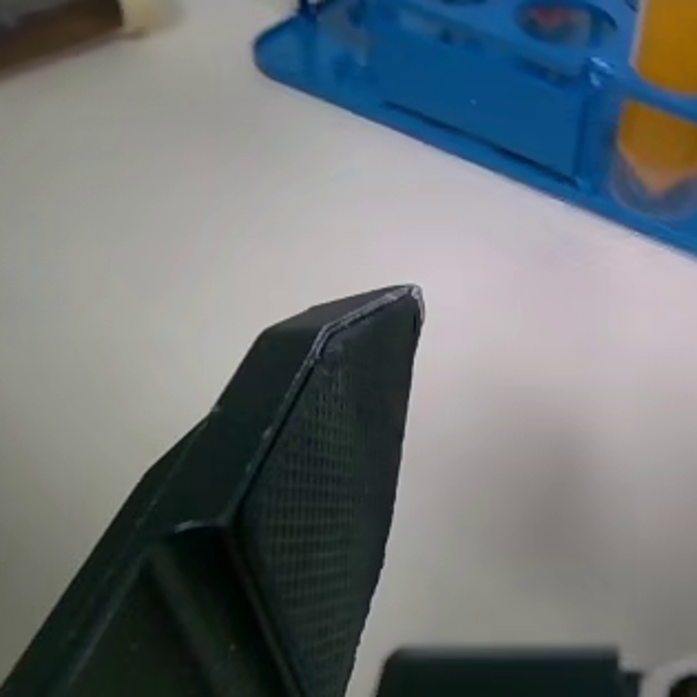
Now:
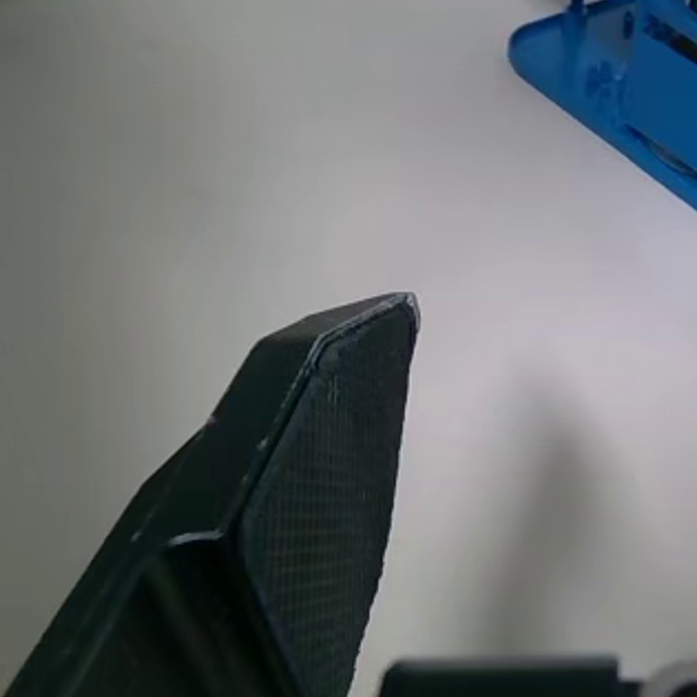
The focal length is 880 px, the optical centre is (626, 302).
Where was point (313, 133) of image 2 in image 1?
[95, 168]
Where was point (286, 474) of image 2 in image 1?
on the gripper
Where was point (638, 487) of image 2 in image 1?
[484, 375]
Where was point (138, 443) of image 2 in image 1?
[51, 457]
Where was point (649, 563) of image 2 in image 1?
[510, 424]
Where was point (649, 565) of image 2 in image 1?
[510, 425]
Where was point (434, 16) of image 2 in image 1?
[168, 39]
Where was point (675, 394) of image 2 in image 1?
[491, 302]
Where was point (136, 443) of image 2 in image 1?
[49, 458]
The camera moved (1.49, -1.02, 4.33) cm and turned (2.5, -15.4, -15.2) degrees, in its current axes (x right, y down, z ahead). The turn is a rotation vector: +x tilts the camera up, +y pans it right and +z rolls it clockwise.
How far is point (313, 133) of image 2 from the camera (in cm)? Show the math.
Match in image 1: (95, 168)
Lens distortion: small
With the camera's turn undone = (95, 168) rotated by (-2.5, 15.4, 15.2) degrees = (420, 129)
Shift in x = 420 − 313 = 107 px
Pixels from centre = 420 − 626 = -206 px
Depth = (focal length × move right − pixels from centre × move ahead) ÷ shift = (880 × 1.49 − (-206) × 4.33) ÷ 107 = (1311.2 − (-891.98)) ÷ 107 = 2203.18 ÷ 107 = 20.6 cm
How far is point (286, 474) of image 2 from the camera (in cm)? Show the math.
Match in image 1: it moves with the camera, so can't triangulate
Depth by eye ≈ 6.8 cm
